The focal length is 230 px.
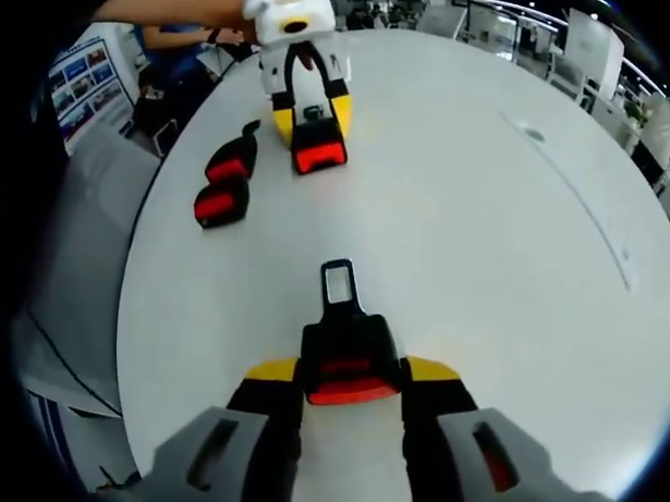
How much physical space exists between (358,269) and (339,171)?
10.4cm

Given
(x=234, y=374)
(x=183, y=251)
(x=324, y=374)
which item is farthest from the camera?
(x=183, y=251)

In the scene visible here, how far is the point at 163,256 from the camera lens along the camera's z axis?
20.4 centimetres

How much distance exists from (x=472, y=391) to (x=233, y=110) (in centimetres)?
55.4

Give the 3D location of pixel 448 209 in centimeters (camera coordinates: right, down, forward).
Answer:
(9.2, -3.4, 16.9)

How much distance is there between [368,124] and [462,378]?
0.273 metres

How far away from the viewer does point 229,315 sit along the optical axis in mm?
156

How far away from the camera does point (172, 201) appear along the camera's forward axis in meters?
0.253

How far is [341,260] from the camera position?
15.7cm

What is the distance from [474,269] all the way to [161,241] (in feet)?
1.036

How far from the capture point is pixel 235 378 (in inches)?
5.16

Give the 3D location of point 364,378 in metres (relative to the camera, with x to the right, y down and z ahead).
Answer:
(0.014, 0.061, 0.098)

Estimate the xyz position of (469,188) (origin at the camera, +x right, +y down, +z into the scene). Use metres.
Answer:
(0.119, -0.057, 0.176)

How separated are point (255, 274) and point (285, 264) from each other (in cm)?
2.6

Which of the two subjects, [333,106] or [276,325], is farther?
[333,106]

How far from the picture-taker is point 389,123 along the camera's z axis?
24.5 cm

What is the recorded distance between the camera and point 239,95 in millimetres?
442

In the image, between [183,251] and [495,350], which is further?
[183,251]

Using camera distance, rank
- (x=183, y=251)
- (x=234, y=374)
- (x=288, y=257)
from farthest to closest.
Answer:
(x=183, y=251) → (x=288, y=257) → (x=234, y=374)

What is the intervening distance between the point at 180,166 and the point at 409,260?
0.379 m

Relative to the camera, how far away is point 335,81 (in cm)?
19.3

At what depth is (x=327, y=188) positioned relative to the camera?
20.1 cm

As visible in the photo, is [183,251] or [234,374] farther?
[183,251]
